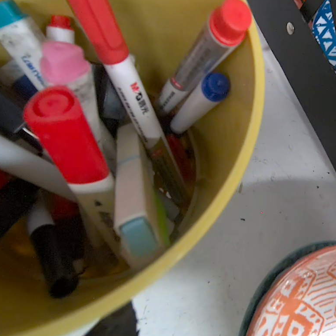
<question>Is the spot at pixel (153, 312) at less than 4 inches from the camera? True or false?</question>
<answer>false</answer>
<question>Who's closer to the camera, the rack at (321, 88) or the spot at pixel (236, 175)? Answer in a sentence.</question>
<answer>Between the spot at pixel (236, 175) and the rack at (321, 88), the nearer to the camera turns out to be the spot at pixel (236, 175).</answer>
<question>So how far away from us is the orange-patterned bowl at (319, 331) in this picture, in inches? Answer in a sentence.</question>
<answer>The z-distance from the camera to the orange-patterned bowl at (319, 331) is 5.9 inches.</answer>
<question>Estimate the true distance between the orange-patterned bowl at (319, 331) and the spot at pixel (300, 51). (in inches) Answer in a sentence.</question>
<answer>The orange-patterned bowl at (319, 331) and the spot at pixel (300, 51) are 6.7 inches apart.</answer>
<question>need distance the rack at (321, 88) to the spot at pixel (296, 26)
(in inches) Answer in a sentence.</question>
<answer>Going straight from the rack at (321, 88) to the spot at pixel (296, 26) covers 1.8 inches.</answer>
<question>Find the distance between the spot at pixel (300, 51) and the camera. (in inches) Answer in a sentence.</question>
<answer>Relative to the camera, the spot at pixel (300, 51) sits at a depth of 7.6 inches.</answer>
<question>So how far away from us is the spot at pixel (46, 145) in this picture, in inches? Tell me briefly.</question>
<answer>The spot at pixel (46, 145) sits 3.6 inches from the camera.</answer>
